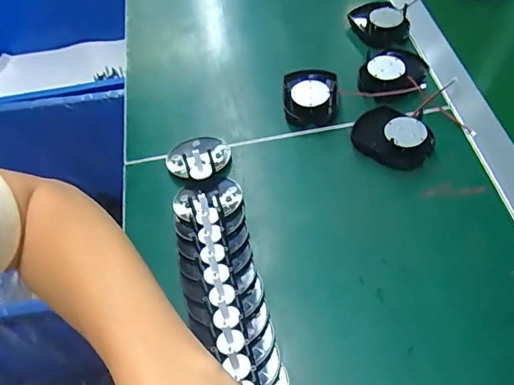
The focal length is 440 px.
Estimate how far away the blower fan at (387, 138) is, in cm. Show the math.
Edges: (354, 123), (432, 153)
Real span: about 8.2 cm
Span in the image = sqrt((432 - 354)^2 + (153 - 123)^2) = 84 px
Depth = focal length * real span / span in the image = 440 * 8.2 / 84 = 43.0 cm
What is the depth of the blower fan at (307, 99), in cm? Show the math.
Edges: (310, 69), (310, 127)
Real span: about 6.2 cm
Span in the image = 127 - 69 = 58 px
Depth = focal length * real span / span in the image = 440 * 6.2 / 58 = 47.0 cm
